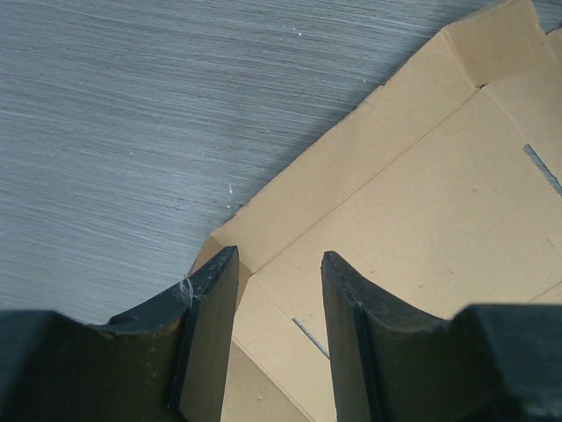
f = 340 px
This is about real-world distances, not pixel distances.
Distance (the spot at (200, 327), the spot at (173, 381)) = 0.8in
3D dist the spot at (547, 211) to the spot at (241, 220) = 10.5in
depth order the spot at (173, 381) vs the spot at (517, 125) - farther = the spot at (517, 125)
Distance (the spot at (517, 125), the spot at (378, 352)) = 11.6in
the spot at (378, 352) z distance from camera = 2.4in
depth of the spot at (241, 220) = 12.8in
